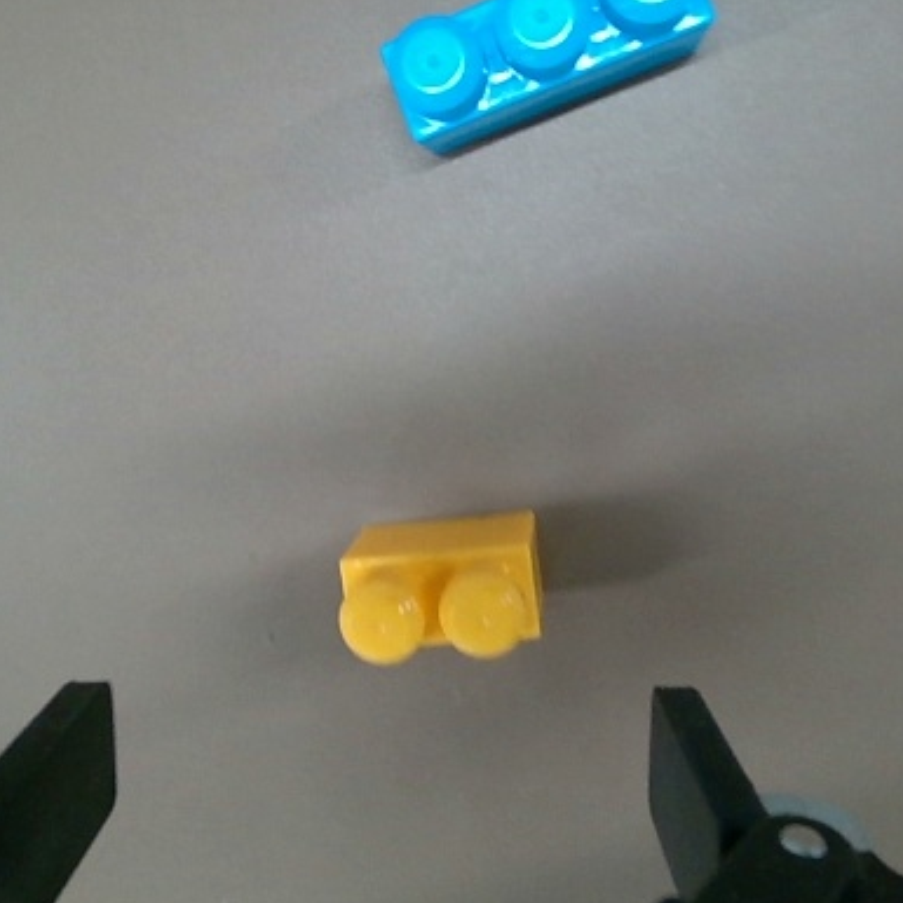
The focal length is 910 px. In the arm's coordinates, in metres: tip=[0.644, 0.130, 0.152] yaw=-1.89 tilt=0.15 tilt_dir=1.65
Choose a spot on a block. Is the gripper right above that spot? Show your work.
Block: pixel (453, 585)
Going straight down, the gripper lands at: (477, 472)
Error right in the picture ≈ -0.003 m
Error up in the picture ≈ -0.022 m
Picture right, in the arm's axes = (cos(yaw), sin(yaw)) = (cos(-1.89), sin(-1.89)) = (-0.314, -0.949)
Picture up, in the arm's axes = (-sin(yaw), cos(yaw)) = (0.949, -0.314)
Move = error right · picture right + error up · picture up = -0.003 · (-0.314, -0.949) + (-0.022) · (0.949, -0.314) = (-0.020, 0.010) m
Target = tip + move = (0.644, 0.130) + (-0.020, 0.010) = (0.624, 0.140) m
Length of the move = √((-0.020)² + 0.010²) = 0.022 m
Lined up (within 0.02 m)? 0.022 ≥ 0.02, so no
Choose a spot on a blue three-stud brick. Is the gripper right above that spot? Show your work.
Blue three-stud brick: pixel (580, 29)
Going straight down, the gripper lands at: (477, 472)
Error right in the picture ≈ 0.035 m
Error up in the picture ≈ 0.140 m
Picture right, in the arm's axes = (cos(yaw), sin(yaw)) = (cos(-1.89), sin(-1.89)) = (-0.314, -0.949)
Picture up, in the arm's axes = (-sin(yaw), cos(yaw)) = (0.949, -0.314)
Move = error right · picture right + error up · picture up = 0.035 · (-0.314, -0.949) + 0.140 · (0.949, -0.314) = (0.122, -0.077) m
Target = tip + move = (0.644, 0.130) + (0.122, -0.077) = (0.766, 0.053) m
Length of the move = √(0.122² + (-0.077)²) = 0.144 m
Lined up (within 0.02 m)? 0.144 ≥ 0.02, so no
